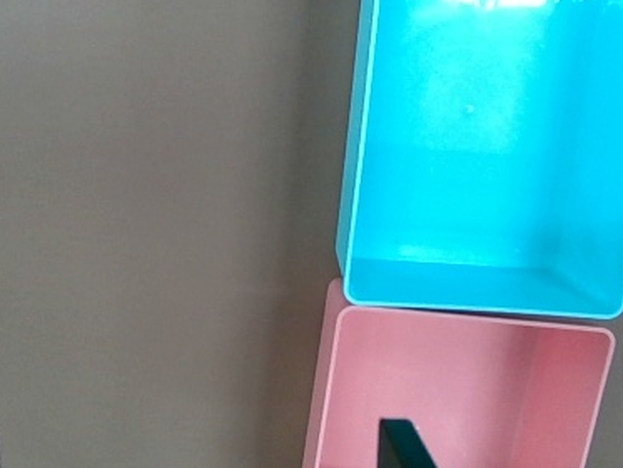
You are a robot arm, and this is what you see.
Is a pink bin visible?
yes
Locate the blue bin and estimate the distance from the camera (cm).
(x=358, y=127), 54.1 cm
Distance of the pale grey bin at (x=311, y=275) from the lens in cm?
not in the image
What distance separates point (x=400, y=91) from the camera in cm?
approx. 60.7 cm
